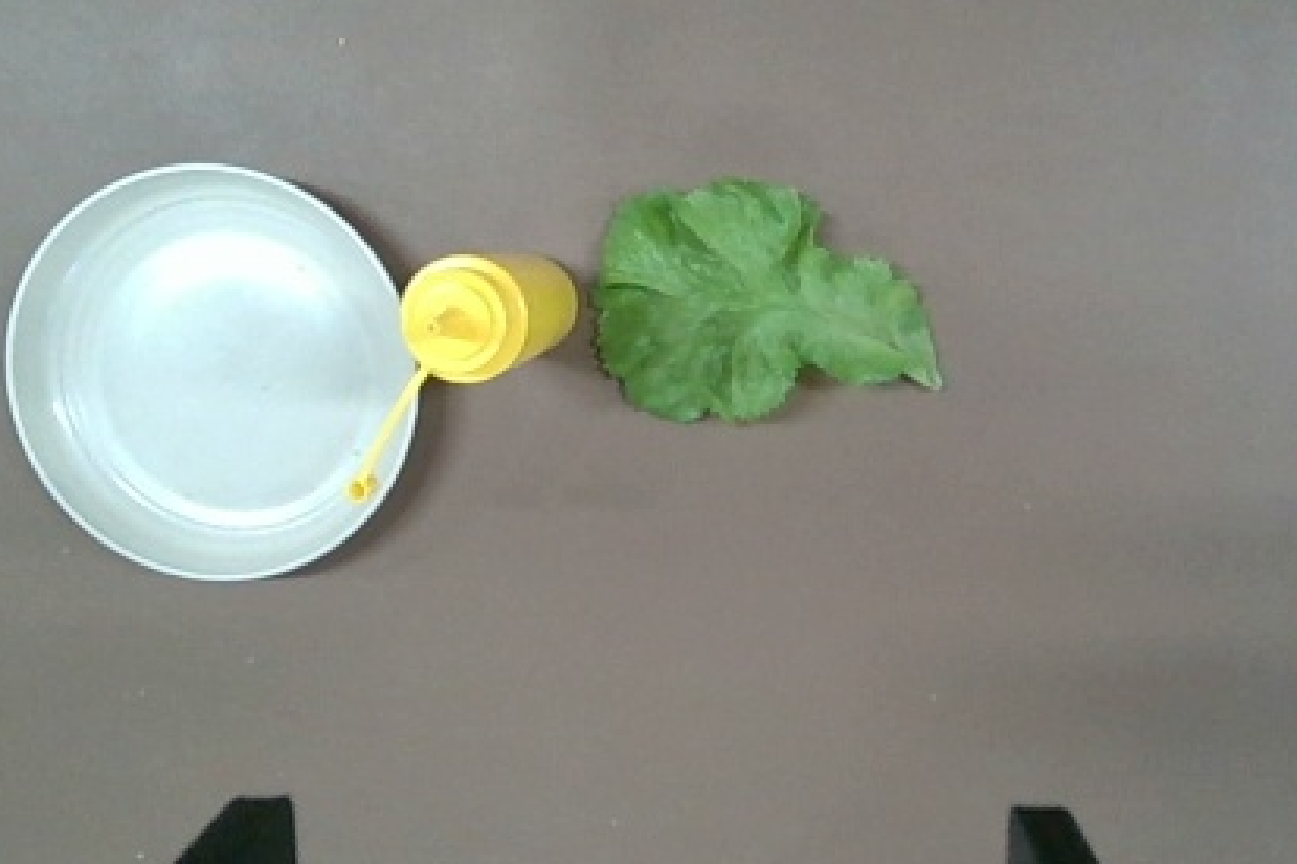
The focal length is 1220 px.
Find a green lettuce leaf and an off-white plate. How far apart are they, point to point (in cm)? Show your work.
Green lettuce leaf: pixel (723, 293), depth ≈ 56.2 cm
Off-white plate: pixel (208, 353), depth ≈ 58.7 cm
Difference in the image plane ≈ 25.1 cm
Depth difference = 58.7 - 56.2 = 2.5 cm
Straight-line distance = √(difference in the image plane² + depth difference²) = √(25.1² + 2.5²) = 25.2 cm
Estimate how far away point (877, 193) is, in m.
0.571
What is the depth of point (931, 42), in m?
0.563
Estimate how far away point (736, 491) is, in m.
0.590
